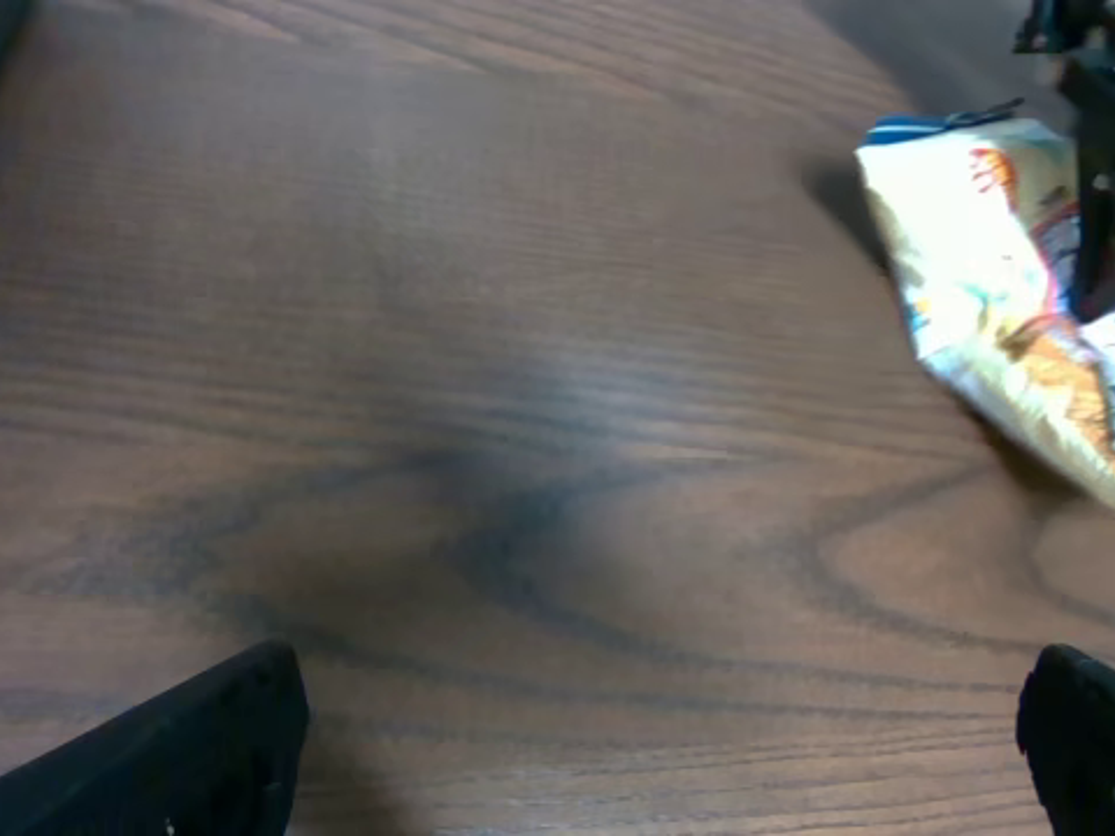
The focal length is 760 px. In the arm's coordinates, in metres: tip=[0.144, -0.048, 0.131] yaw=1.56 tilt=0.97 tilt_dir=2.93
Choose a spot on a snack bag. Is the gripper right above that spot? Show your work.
Snack bag: at (1099, 393)
Going straight down, the gripper lands at: (510, 753)
Gap right in the picture ≈ 0.208 m
Gap up in the picture ≈ 0.130 m
Picture right, in the arm's axes = (cos(yaw), sin(yaw)) = (cos(1.56), sin(1.56)) = (0.011, 1.000)
Picture up, in the arm's axes = (-sin(yaw), cos(yaw)) = (-1.000, 0.011)
Move = gap right × picture right + gap up × picture up = 0.208 × (0.011, 1.000) + 0.130 × (-1.000, 0.011) = (-0.128, 0.209) m
New position = tip + move = (0.144, -0.048) + (-0.128, 0.209) = (0.016, 0.161) m
Length of the move = √((-0.128)² + 0.209²) = 0.245 m
Lined up (within 0.02 m)? 0.245 ≥ 0.02, so no
